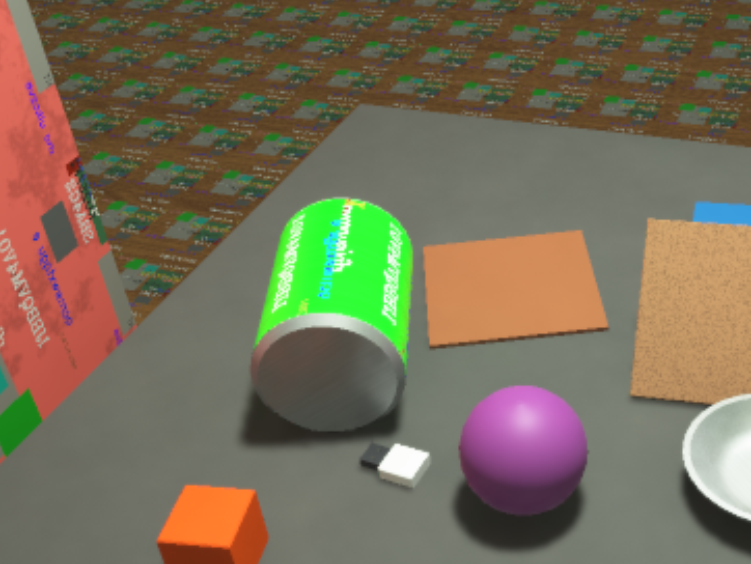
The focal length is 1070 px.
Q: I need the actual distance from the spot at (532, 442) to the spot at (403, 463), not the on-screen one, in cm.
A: 8.2 cm
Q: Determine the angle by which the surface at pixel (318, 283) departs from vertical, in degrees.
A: 88°
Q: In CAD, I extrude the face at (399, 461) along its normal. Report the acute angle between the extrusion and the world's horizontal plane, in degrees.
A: 88°
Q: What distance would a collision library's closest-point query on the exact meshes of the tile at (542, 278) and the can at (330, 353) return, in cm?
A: 1.7 cm
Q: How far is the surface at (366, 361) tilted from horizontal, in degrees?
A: 90°
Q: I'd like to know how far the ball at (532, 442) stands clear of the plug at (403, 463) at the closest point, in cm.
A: 2.6 cm
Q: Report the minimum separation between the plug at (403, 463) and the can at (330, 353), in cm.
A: 1.2 cm
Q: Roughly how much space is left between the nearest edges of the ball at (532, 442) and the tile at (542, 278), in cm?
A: 8.7 cm
